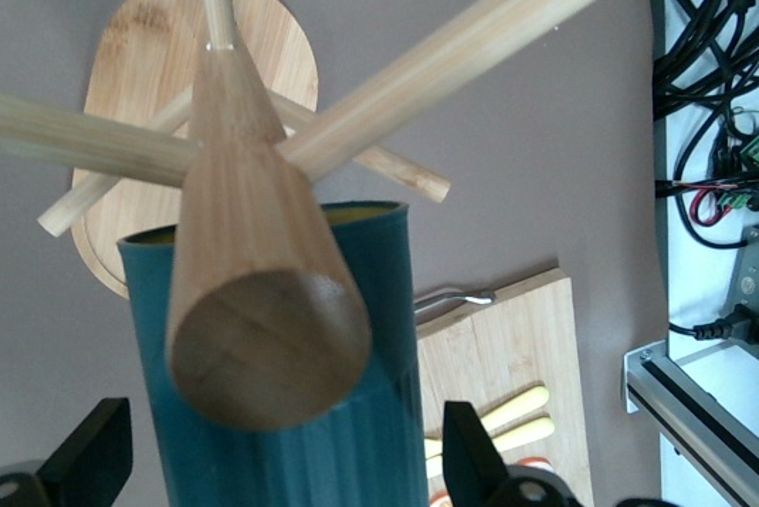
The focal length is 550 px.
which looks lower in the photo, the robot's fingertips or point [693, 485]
Point [693, 485].
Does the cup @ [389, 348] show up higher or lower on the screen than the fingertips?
Higher.
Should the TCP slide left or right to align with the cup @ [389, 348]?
Right.
